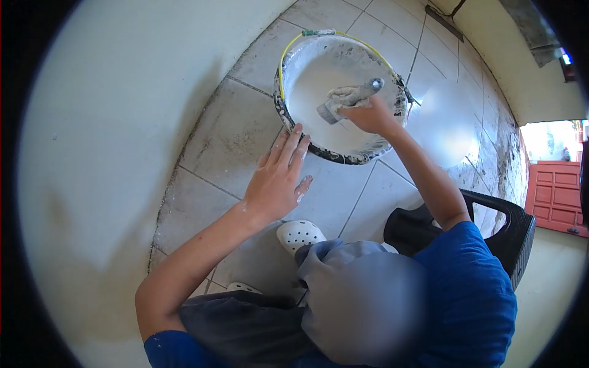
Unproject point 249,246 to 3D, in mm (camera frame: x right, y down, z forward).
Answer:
(-172, 191, 521)

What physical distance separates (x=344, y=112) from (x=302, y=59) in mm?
173

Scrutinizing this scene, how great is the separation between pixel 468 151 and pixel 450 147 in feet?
0.565

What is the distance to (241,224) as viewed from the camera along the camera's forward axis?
0.802ft

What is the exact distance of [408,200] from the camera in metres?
0.617

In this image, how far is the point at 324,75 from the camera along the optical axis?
0.421m

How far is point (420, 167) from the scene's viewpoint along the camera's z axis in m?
0.266

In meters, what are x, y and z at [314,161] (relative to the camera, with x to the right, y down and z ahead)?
(0.020, -0.062, 0.551)

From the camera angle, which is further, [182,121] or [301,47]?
[182,121]

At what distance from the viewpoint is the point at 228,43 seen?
377 millimetres

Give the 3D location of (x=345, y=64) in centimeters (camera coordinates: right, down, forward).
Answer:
(9.8, -30.5, 41.2)

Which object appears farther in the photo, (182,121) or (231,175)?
(231,175)

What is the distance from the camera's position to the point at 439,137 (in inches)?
25.61

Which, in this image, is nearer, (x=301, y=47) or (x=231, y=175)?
(x=301, y=47)

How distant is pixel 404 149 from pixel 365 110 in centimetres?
8.9

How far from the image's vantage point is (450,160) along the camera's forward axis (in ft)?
2.193

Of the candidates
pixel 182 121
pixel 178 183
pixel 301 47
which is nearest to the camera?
pixel 301 47

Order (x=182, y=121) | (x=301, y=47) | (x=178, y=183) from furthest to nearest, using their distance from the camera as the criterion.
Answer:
1. (x=178, y=183)
2. (x=182, y=121)
3. (x=301, y=47)

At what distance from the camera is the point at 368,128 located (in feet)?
0.933

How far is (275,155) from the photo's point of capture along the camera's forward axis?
11.96 inches

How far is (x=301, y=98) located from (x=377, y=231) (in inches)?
18.96

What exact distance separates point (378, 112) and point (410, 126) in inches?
18.26

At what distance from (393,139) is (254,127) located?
15.25 inches
